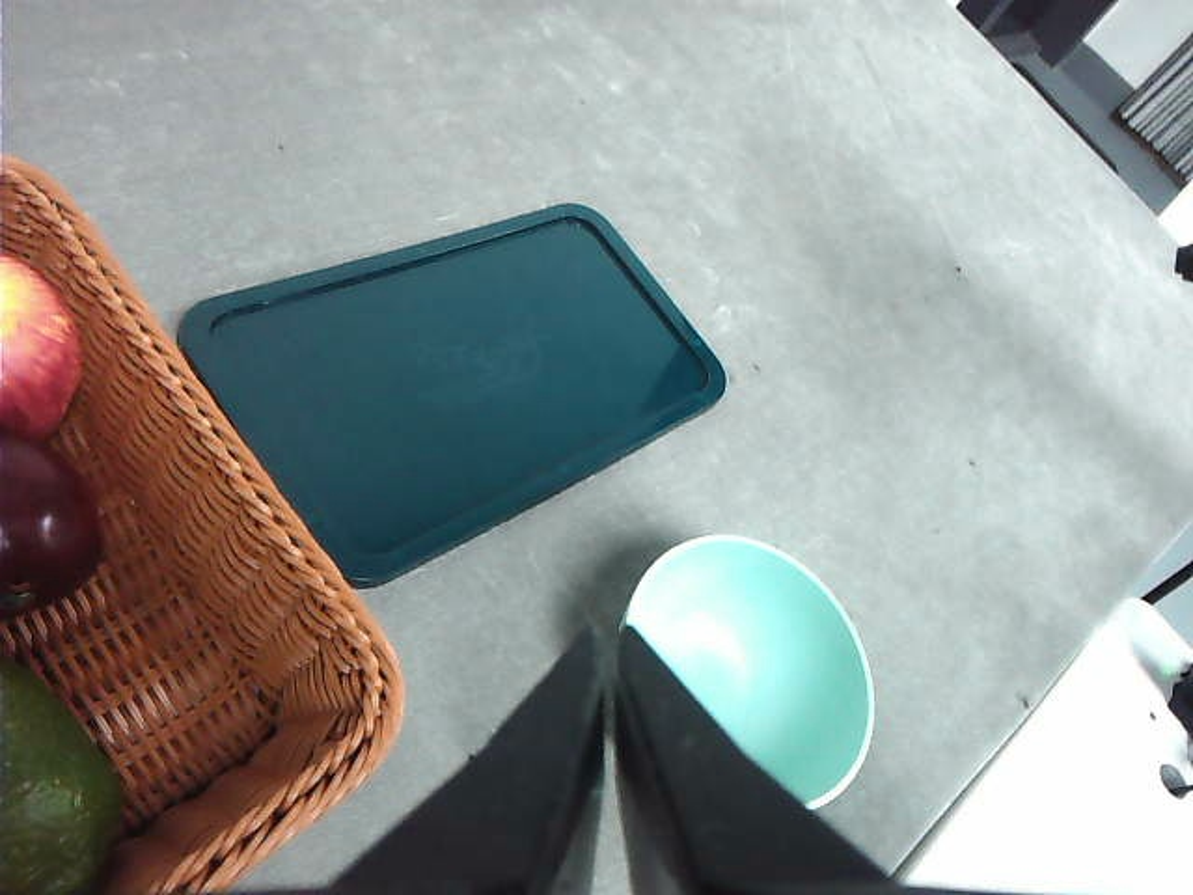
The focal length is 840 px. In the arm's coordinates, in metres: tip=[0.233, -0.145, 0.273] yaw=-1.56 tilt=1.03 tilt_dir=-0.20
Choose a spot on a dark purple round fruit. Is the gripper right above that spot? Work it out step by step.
Dark purple round fruit: at (47, 508)
Going straight down, the gripper lands: below the picture
Gap right in the picture ≈ -0.139 m
Gap up in the picture ≈ 0.104 m
Picture right, in the arm's axes = (cos(yaw), sin(yaw)) = (cos(-1.56), sin(-1.56)) = (0.011, -1.000)
Picture up, in the arm's axes = (-sin(yaw), cos(yaw)) = (1.000, 0.011)
Move = gap right × picture right + gap up × picture up = -0.139 × (0.011, -1.000) + 0.104 × (1.000, 0.011) = (0.102, 0.140) m
Goal = tip + move = (0.233, -0.145) + (0.102, 0.140) = (0.335, -0.005) m
Length of the move = √(0.102² + 0.140²) = 0.173 m
Lined up (within 0.02 m)? 0.173 ≥ 0.02, so no
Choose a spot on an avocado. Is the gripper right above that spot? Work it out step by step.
Avocado: at (60, 784)
Going straight down, the gripper lands: below the picture
Gap right in the picture ≈ -0.110 m
Gap up in the picture ≈ 0.021 m
Picture right, in the arm's axes = (cos(yaw), sin(yaw)) = (cos(-1.56), sin(-1.56)) = (0.011, -1.000)
Picture up, in the arm's axes = (-sin(yaw), cos(yaw)) = (1.000, 0.011)
Move = gap right × picture right + gap up × picture up = -0.110 × (0.011, -1.000) + 0.021 × (1.000, 0.011) = (0.020, 0.110) m
Goal = tip + move = (0.233, -0.145) + (0.020, 0.110) = (0.253, -0.035) m
Length of the move = √(0.020² + 0.110²) = 0.112 m
Lined up (within 0.02 m)? 0.112 ≥ 0.02, so no
